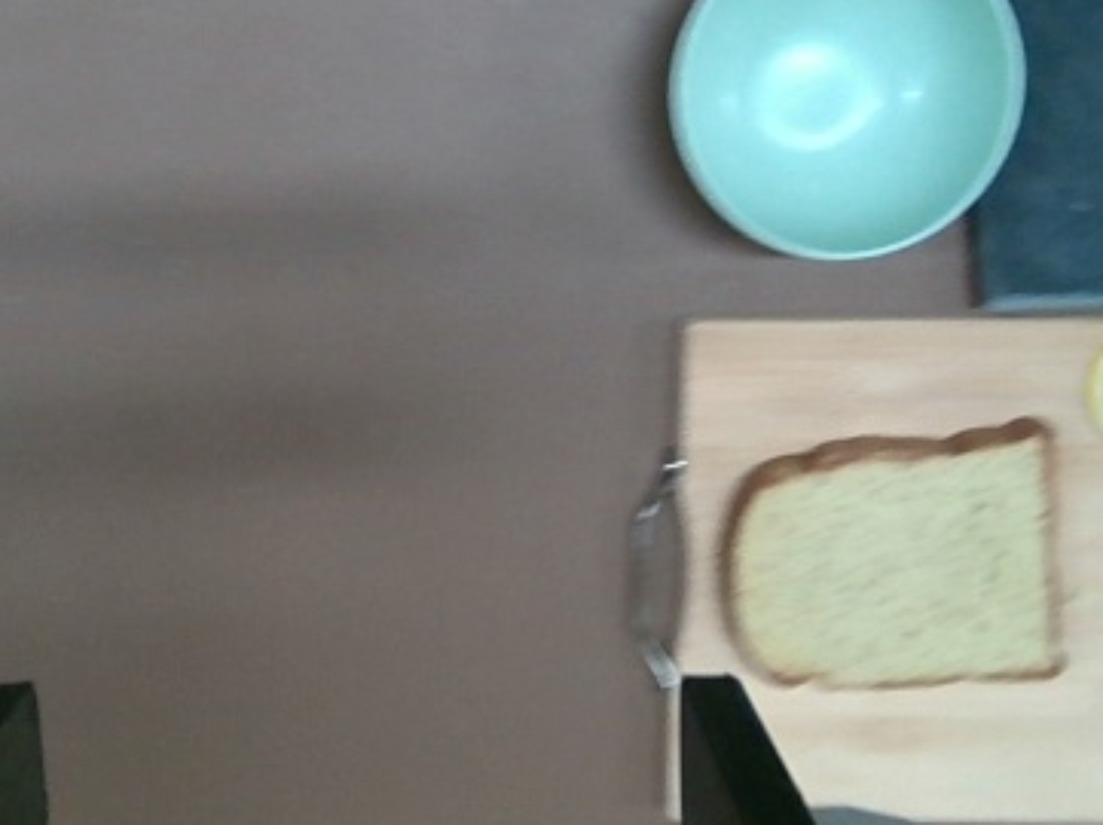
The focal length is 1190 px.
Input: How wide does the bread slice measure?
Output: Around 5.8 inches across.
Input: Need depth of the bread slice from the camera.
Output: Estimated at 20.6 inches.
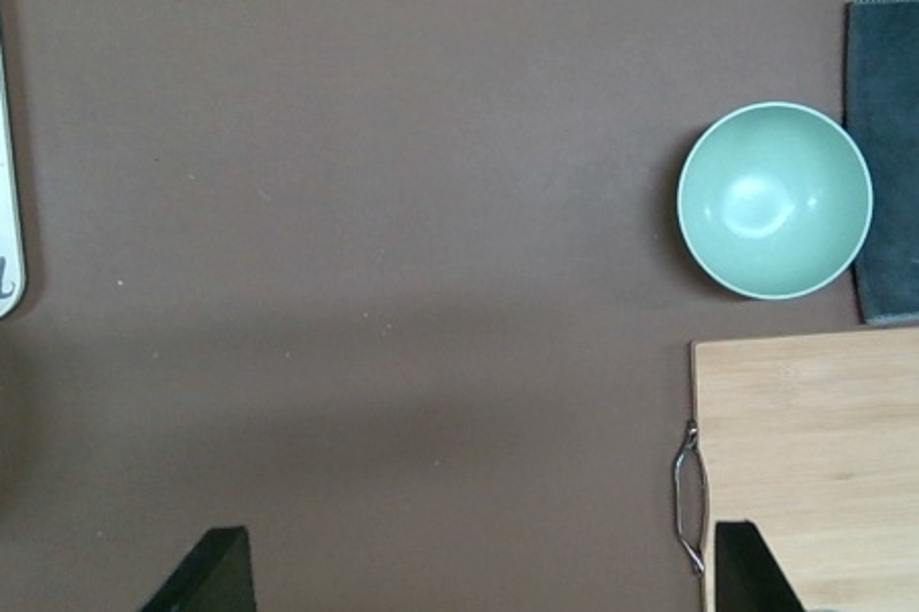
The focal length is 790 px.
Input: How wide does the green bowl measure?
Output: Around 5.3 inches across.
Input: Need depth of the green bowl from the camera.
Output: Estimated at 22.5 inches.
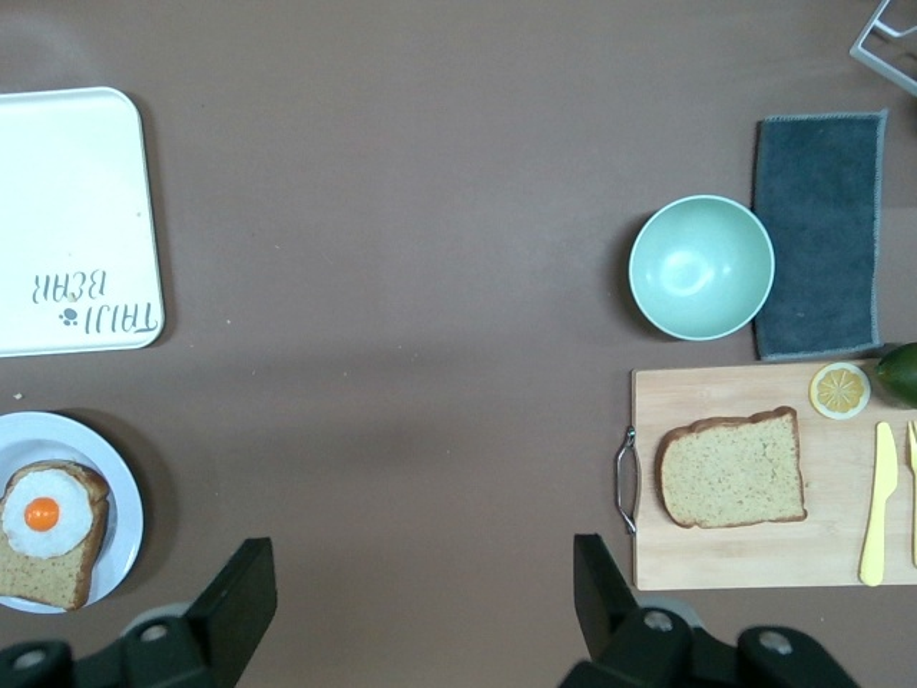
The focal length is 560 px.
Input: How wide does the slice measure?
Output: Around 5.6 inches across.
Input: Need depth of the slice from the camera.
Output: Estimated at 21.5 inches.
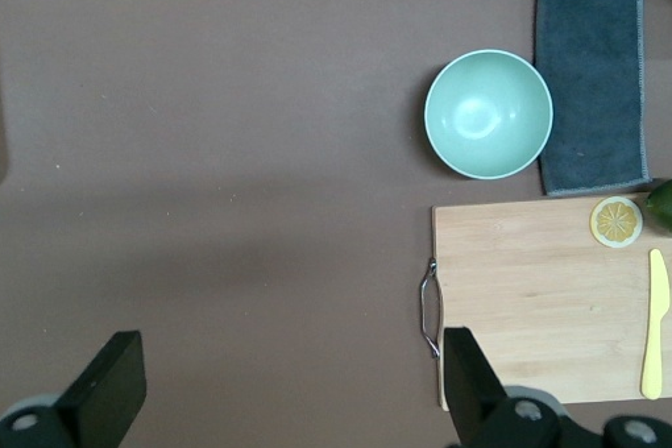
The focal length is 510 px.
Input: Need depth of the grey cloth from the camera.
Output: Estimated at 22.5 inches.
